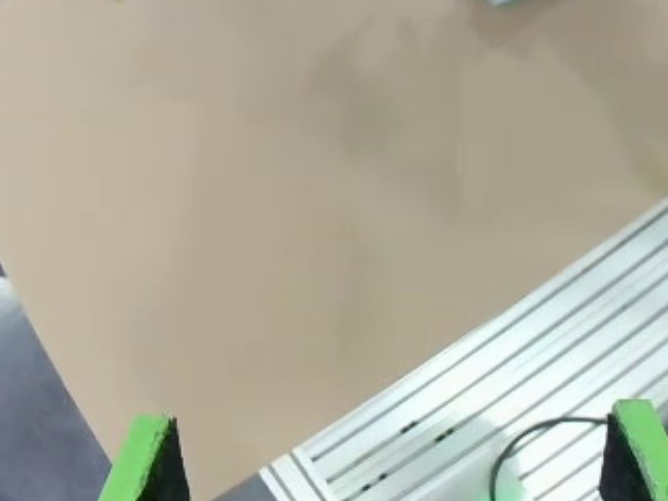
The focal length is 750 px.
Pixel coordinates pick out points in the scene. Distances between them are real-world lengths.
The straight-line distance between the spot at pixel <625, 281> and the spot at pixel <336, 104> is 377 mm.
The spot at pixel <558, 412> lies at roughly 801 mm from the camera.
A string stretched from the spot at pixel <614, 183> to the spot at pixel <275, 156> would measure 326 mm.
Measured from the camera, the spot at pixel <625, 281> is 802 mm away.
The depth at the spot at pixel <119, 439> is 723 mm.
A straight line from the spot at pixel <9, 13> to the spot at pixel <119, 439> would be 486 mm long.
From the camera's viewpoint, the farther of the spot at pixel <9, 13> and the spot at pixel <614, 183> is the spot at pixel <9, 13>.
